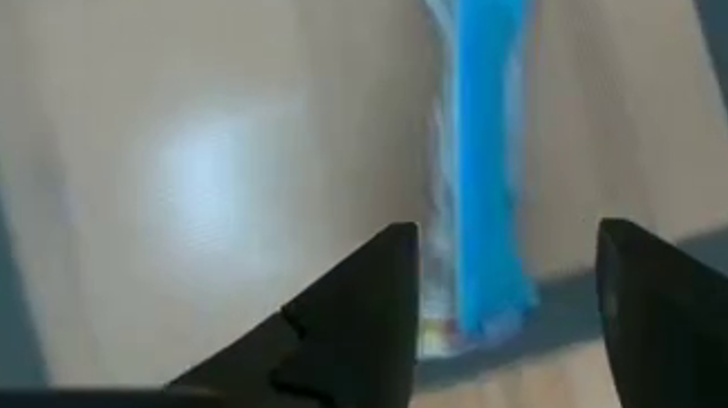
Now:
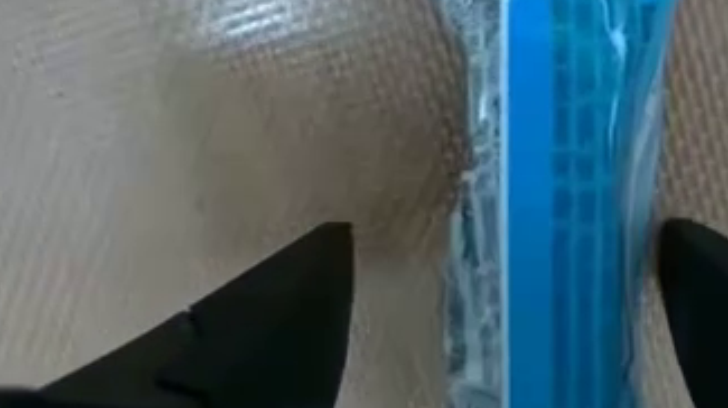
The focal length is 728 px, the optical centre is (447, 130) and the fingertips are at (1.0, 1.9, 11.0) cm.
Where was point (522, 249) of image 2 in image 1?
[466, 120]
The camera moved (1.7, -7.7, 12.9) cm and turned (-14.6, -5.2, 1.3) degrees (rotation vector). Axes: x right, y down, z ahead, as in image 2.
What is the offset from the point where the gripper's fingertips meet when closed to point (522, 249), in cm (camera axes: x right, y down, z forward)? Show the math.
In image 1: (466, 120)
Lens distortion: small
Without the rotation = (466, 120) rotated by (14.6, 5.2, -1.3) degrees = (532, -72)
Disparity in y = -72 - 249 = -321 px
Pixels from centre = -72 - 130 = -202 px
Depth = (focal length * move down - pixels from centre * move ahead) / disparity = (728 * (-7.7) - (-202) * 12.9) / (-321) = (-5605.6 - (-2605.8)) / (-321) = -2999.8 / (-321) = 9.3 cm
Right of the camera = (x - centre x) * depth / focal length = (522 - 447) * 9.3 / 728 = 1.0 cm
Down from the camera = (y - centre y) * depth / focal length = (249 - 130) * 9.3 / 728 = 1.5 cm
From the fingertips = (right, down, depth) - fingertips = (1.0, 1.5, 9.3) - (1.0, 1.9, 11.0) = (0.0, -0.4, -1.7) cm
Between the fingers? yes
